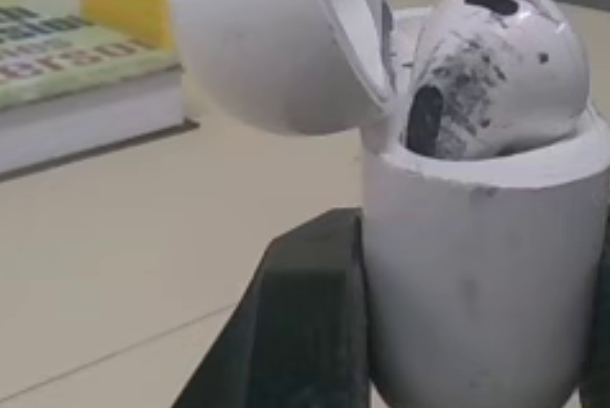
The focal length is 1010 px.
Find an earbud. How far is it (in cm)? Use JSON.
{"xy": [498, 78], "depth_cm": 7.7}
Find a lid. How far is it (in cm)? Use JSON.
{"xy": [280, 21], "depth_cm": 7.1}
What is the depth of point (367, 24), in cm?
7.7
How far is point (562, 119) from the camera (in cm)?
7.9
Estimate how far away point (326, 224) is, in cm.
8.5
